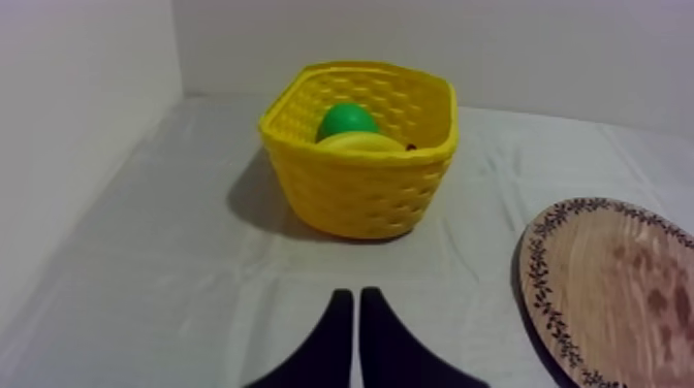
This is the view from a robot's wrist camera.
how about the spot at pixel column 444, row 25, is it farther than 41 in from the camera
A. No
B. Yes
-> A
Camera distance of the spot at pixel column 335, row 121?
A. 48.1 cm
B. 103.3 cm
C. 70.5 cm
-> A
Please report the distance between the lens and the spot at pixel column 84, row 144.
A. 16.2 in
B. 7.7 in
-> A
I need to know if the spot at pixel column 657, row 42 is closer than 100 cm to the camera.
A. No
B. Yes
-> B
